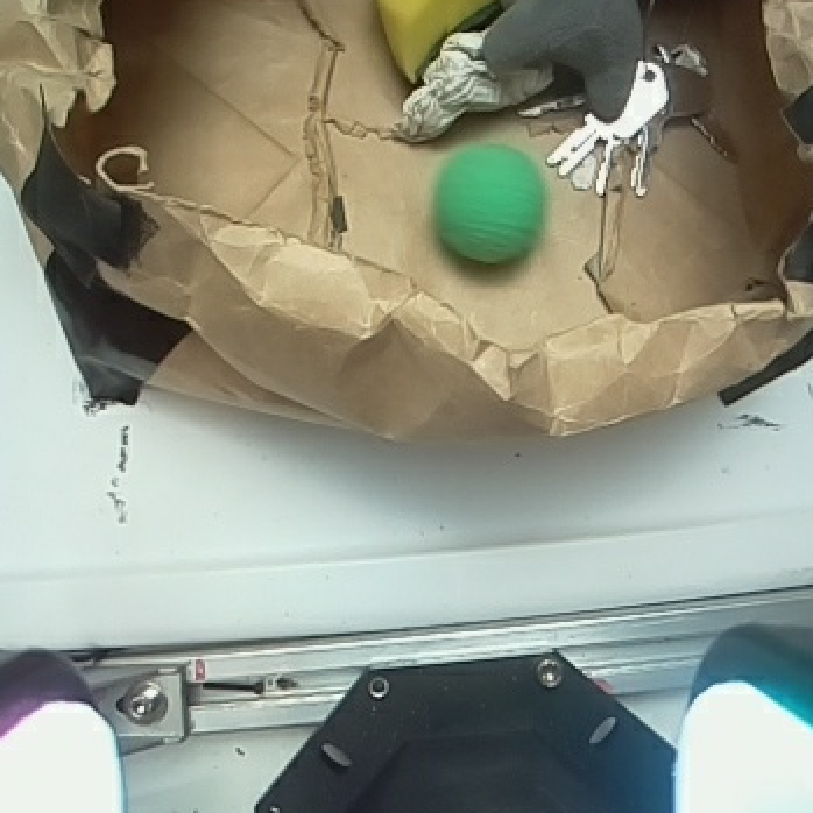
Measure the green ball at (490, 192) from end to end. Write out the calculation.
Actual span ≈ 4.0 cm
Endpoints: (490, 145), (490, 262)
Span in pixels = 262 − 145 = 117 px
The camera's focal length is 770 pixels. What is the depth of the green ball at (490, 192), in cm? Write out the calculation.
Depth = focal length × actual span / span in pixels = 770 × 4.0 / 117 = 26.3 cm
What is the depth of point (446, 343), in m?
0.179
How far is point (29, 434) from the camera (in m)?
0.291
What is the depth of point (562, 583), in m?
0.282
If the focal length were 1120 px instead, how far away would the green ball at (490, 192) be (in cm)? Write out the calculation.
Depth = focal length × actual span / span in pixels = 1120 × 4.0 / 117 = 38.3 cm
